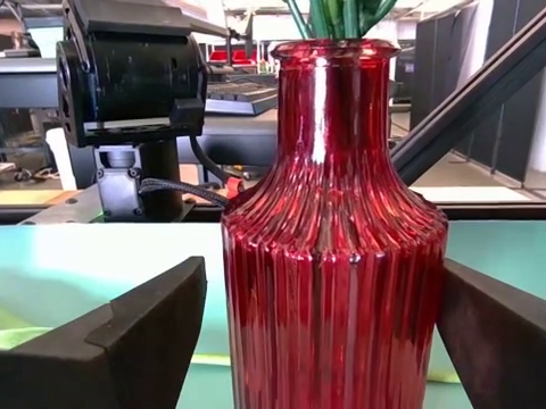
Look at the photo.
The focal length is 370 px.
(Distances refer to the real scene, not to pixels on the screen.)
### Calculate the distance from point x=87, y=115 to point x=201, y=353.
149 millimeters

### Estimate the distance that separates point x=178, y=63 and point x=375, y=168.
186 millimeters

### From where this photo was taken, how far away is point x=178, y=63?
232 millimeters

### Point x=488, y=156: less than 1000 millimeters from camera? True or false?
false

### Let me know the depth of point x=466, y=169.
3592 millimeters

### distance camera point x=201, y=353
161 millimeters

